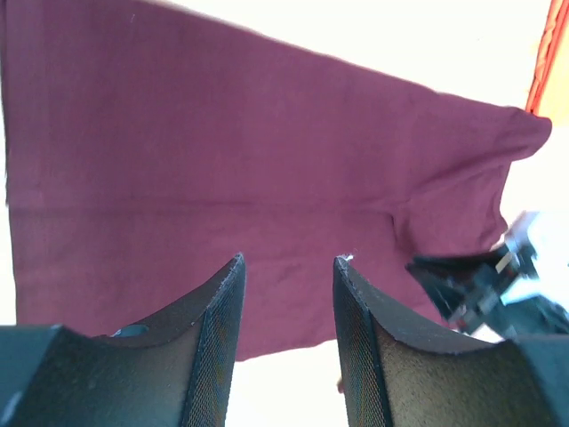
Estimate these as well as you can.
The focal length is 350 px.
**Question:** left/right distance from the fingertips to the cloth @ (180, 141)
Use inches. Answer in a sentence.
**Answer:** With respect to the gripper tips, the lateral displacement of the cloth @ (180, 141) is 3.5 inches to the left.

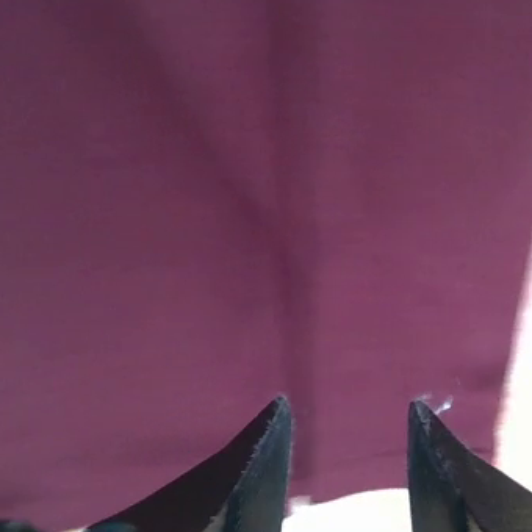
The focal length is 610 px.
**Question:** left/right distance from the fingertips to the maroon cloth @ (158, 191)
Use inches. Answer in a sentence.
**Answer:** With respect to the gripper tips, the lateral displacement of the maroon cloth @ (158, 191) is 2.1 inches to the left.

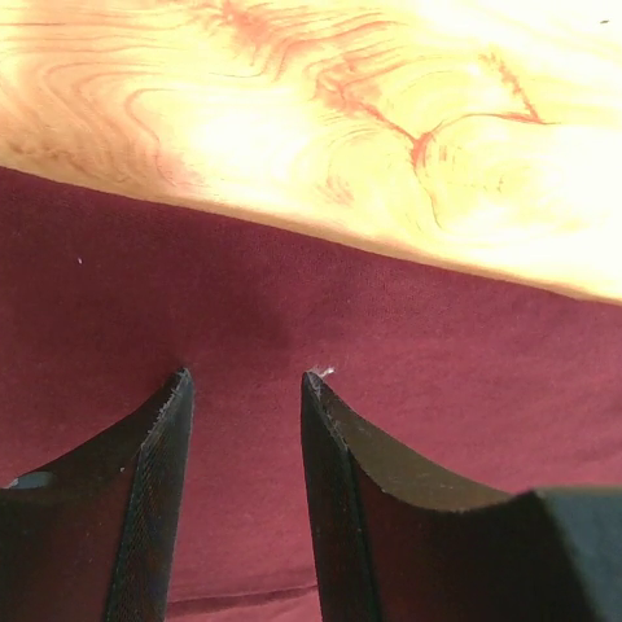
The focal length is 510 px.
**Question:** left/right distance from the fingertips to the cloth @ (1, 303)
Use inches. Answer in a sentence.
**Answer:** With respect to the gripper tips, the lateral displacement of the cloth @ (1, 303) is 2.3 inches to the left.

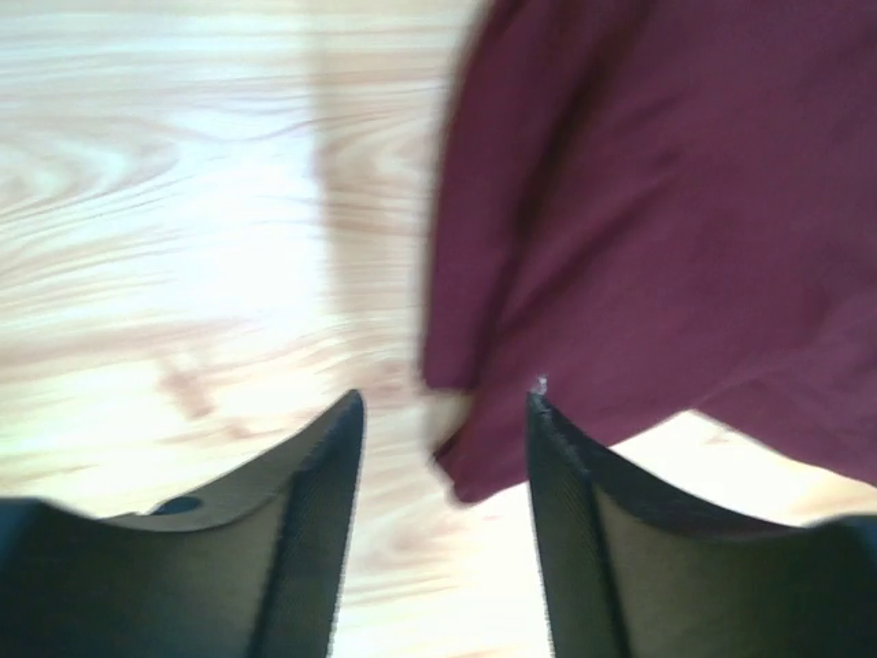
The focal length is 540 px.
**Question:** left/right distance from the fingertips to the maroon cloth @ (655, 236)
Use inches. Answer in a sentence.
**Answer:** With respect to the gripper tips, the lateral displacement of the maroon cloth @ (655, 236) is 3.6 inches to the right.

